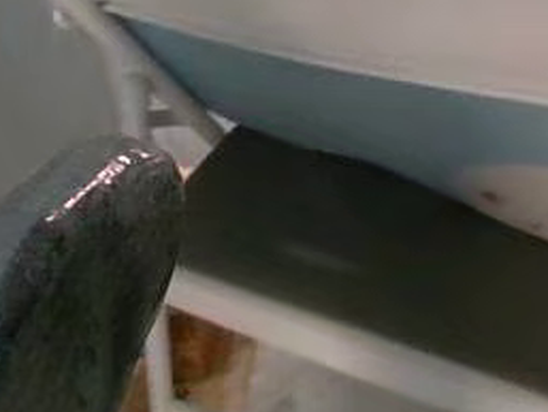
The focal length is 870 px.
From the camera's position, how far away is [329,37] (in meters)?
0.429

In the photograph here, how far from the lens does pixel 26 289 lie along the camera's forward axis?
2.76 inches

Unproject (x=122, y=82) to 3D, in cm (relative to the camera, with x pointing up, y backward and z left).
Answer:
(8.6, -60.4, 10.3)

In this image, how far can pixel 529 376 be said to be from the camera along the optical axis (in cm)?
52.1

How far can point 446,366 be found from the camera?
0.534m

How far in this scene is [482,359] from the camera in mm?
533

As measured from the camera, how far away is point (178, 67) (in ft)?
1.923

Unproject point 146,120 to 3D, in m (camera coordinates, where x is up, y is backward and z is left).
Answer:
(0.064, -0.654, 0.094)

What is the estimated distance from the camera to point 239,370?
3.565 ft

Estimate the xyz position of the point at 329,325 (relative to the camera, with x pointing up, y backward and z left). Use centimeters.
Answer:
(-7.7, -57.0, -3.7)

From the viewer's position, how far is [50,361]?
2.86 inches

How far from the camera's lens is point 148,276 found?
0.095 meters
